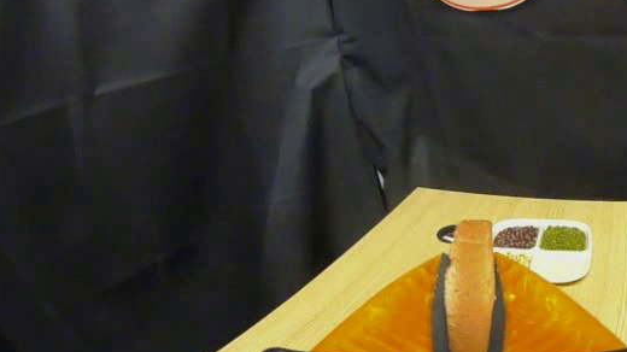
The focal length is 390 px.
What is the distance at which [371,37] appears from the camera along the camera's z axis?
83.7 centimetres

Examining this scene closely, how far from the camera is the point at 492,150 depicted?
78.3cm

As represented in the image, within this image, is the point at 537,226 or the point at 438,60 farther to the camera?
the point at 438,60

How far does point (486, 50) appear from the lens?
0.679 metres

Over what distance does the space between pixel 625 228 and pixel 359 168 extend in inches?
24.58

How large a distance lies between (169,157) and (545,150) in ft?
2.427

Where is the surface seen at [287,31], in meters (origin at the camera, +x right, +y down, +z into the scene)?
(-0.071, -0.343, 0.807)

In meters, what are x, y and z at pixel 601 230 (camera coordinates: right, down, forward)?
(0.416, 0.119, 0.482)

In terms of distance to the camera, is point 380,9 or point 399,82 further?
point 399,82

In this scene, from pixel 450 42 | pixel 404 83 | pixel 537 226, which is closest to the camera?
pixel 537 226

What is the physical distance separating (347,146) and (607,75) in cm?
60.1

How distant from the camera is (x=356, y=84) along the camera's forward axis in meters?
0.894

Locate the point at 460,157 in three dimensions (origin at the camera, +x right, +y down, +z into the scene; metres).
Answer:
(0.330, -0.045, 0.855)

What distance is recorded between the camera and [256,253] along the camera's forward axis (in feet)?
2.880

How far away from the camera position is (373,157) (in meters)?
0.985

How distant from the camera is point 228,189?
2.692 feet

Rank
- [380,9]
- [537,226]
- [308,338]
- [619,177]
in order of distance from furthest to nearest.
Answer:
[380,9] > [619,177] > [537,226] > [308,338]

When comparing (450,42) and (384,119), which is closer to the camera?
(450,42)

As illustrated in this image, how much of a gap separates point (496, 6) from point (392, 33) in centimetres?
26.1

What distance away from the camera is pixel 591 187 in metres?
0.647

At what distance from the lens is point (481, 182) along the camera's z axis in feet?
2.781

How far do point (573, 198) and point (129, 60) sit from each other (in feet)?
3.005

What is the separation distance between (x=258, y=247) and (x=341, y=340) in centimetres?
80.1
